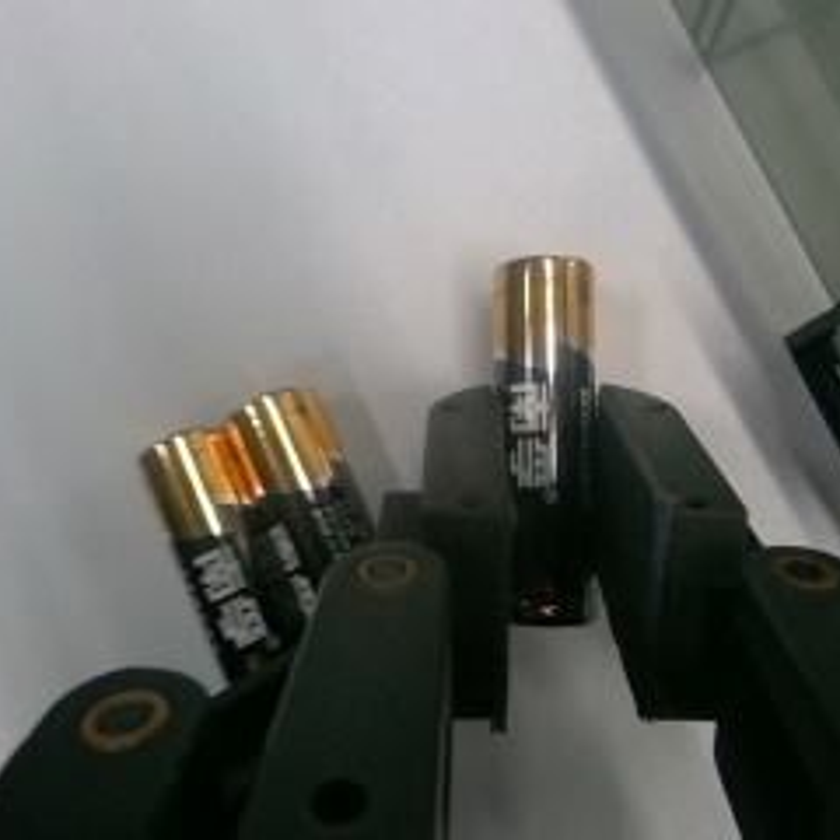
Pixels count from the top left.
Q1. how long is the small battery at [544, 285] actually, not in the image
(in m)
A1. Maybe 0.043m.

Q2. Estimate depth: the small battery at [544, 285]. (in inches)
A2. Maybe 3.4in.

